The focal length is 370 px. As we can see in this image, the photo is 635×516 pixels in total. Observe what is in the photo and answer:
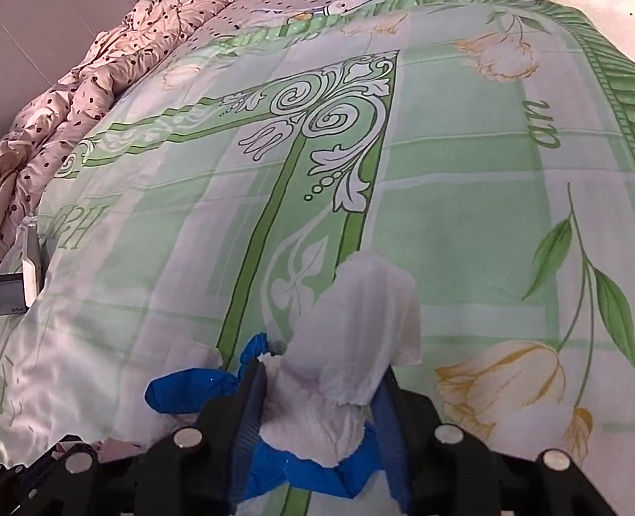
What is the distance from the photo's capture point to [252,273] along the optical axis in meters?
0.290

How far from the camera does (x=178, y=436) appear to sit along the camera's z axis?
75 mm

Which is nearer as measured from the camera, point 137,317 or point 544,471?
point 544,471

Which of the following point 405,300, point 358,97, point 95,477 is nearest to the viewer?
point 95,477

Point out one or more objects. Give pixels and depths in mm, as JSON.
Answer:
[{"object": "quilt", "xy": [495, 205], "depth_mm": 225}, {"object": "glove", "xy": [190, 390], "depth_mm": 220}]

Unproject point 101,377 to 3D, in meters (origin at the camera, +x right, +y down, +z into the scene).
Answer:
(-0.204, 0.110, 0.291)

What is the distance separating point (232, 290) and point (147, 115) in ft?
1.544

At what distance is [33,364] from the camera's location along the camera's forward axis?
335 mm

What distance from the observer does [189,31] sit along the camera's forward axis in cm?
112.8

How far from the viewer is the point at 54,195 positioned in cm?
60.0

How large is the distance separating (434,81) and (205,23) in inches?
48.61

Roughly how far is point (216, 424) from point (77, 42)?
87.55 inches

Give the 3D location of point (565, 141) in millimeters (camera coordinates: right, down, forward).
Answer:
(188, -91, 224)

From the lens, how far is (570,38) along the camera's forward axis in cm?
27.8

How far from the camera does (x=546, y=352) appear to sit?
0.162m

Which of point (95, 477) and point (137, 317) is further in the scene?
point (137, 317)

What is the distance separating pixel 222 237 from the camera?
32.7cm
